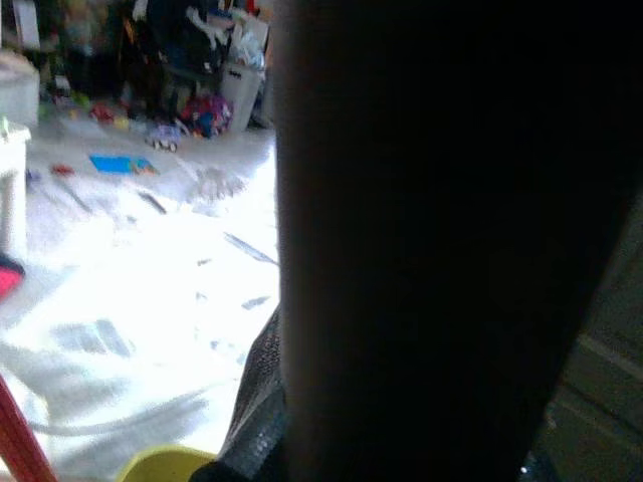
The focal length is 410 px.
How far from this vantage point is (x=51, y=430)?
0.84 m

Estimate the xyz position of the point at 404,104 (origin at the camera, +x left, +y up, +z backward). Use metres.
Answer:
(-0.012, 0.020, -0.061)

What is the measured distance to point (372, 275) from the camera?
66 mm

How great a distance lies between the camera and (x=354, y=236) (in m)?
0.06

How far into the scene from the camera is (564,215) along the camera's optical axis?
6.0 centimetres

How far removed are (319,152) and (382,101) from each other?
1.2 centimetres

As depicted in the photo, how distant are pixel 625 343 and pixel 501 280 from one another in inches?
26.48

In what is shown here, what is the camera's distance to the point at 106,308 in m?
1.17

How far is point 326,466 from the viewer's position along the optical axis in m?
0.07

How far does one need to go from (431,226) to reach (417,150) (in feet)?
0.04

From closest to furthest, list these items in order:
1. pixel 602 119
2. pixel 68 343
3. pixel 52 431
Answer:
pixel 602 119
pixel 52 431
pixel 68 343

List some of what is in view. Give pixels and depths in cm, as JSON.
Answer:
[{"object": "dark shaft", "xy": [431, 252], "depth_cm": 6.5}]

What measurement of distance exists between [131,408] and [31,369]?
24.6 centimetres

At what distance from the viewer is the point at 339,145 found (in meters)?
0.06

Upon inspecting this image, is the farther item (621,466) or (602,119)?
(621,466)

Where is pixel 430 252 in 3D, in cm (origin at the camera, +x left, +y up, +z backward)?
(-1.7, -0.2, -6.5)

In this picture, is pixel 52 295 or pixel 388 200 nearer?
pixel 388 200

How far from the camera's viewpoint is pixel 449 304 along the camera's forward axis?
65 millimetres
